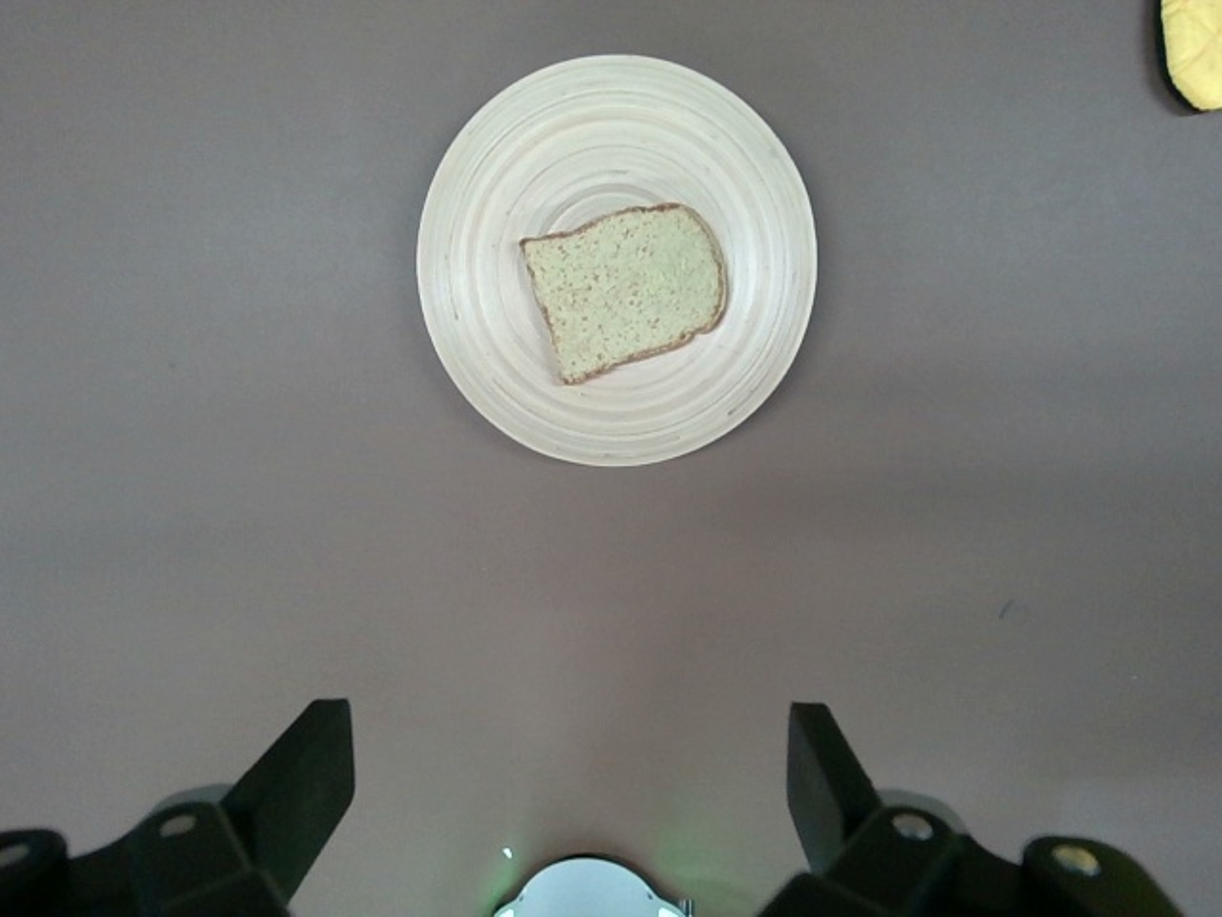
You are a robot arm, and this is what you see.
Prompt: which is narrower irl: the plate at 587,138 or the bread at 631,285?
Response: bread

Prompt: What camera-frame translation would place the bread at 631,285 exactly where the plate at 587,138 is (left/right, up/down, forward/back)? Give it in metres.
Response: left by 0.034, then up by 0.108, then back by 0.015

